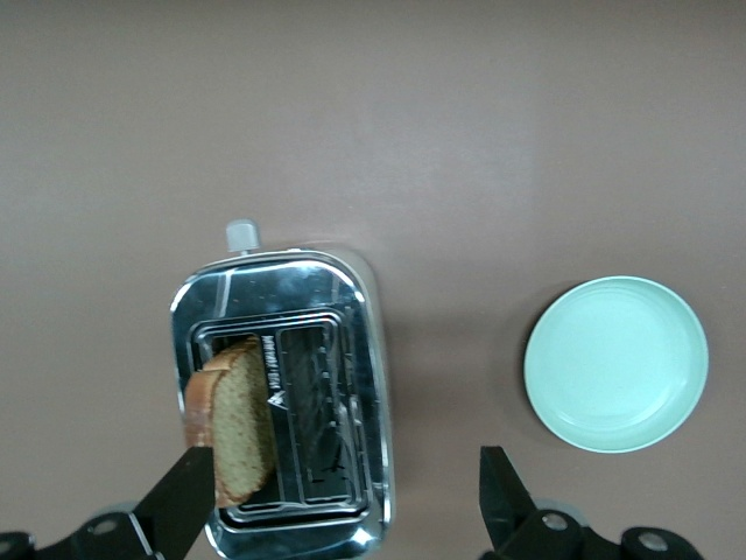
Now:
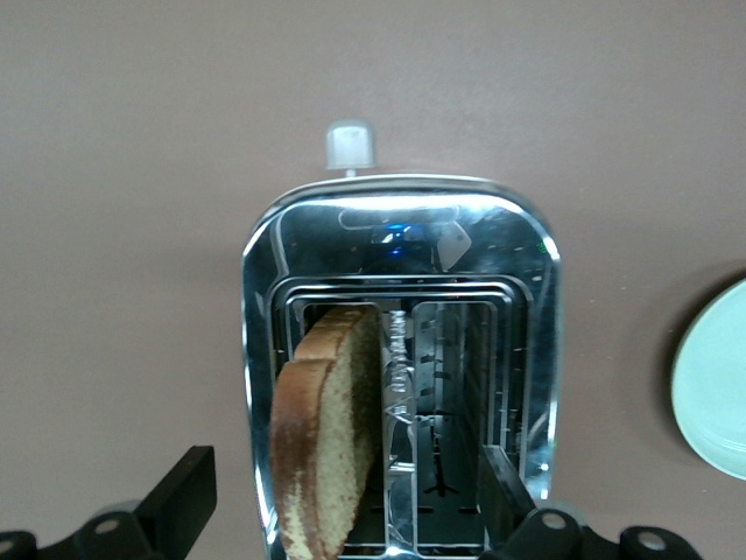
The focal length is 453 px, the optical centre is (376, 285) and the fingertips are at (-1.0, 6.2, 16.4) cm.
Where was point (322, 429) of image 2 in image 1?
[217, 410]
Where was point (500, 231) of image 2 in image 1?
[321, 281]
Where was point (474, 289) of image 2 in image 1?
[314, 318]
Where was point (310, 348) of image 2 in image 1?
[213, 364]
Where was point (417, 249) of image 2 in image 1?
[273, 296]
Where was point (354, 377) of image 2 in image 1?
[253, 385]
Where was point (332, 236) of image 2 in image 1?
[222, 294]
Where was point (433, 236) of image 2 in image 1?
[281, 288]
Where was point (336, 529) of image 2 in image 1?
[237, 480]
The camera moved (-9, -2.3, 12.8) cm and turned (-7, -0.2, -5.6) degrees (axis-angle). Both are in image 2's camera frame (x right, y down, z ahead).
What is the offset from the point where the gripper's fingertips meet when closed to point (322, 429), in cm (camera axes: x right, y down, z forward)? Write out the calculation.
Match in image 1: (217, 410)
Lens distortion: small
Corrected for the turn = (217, 410) rotated by (7, 0.2, 5.6) degrees = (214, 337)
Disparity in x = 214 - 322 = -108 px
Pixels from centre = 214 - 376 = -162 px
Depth = (focal length × move right - pixels from centre × move ahead) / disparity = (453 × (-9) - (-162) × 12.8) / (-108) = (-4077 - (-2073.6)) / (-108) = -2003.4 / (-108) = 18.6 cm
Right of the camera = (x - centre x) × depth / focal length = (322 - 376) × 18.6 / 453 = -2.2 cm
Down from the camera = (y - centre y) × depth / focal length = (429 - 285) × 18.6 / 453 = 5.9 cm
From the fingertips = (right, down, depth) - fingertips = (-2.2, 5.9, 18.6) - (-1.0, 6.2, 16.4) = (-1.2, -0.3, 2.2) cm
Between the fingers? no
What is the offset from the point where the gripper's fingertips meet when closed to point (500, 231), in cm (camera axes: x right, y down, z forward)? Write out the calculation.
Match in image 1: (321, 281)
Lens distortion: small
Corrected for the turn = (321, 281) rotated by (7, 0.2, 5.6) degrees = (325, 220)
Disparity in x = 325 - 500 = -175 px
Pixels from centre = 325 - 376 = -51 px
Depth = (focal length × move right - pixels from centre × move ahead) / disparity = (453 × (-9) - (-51) × 12.8) / (-175) = (-4077 - (-652.8)) / (-175) = -3424.2 / (-175) = 19.6 cm
Right of the camera = (x - centre x) × depth / focal length = (500 - 376) × 19.6 / 453 = 5.4 cm
Down from the camera = (y - centre y) × depth / focal length = (231 - 285) × 19.6 / 453 = -2.3 cm
From the fingertips = (right, down, depth) - fingertips = (5.4, -2.3, 19.6) - (-1.0, 6.2, 16.4) = (6.4, -8.5, 3.2) cm
Between the fingers? no
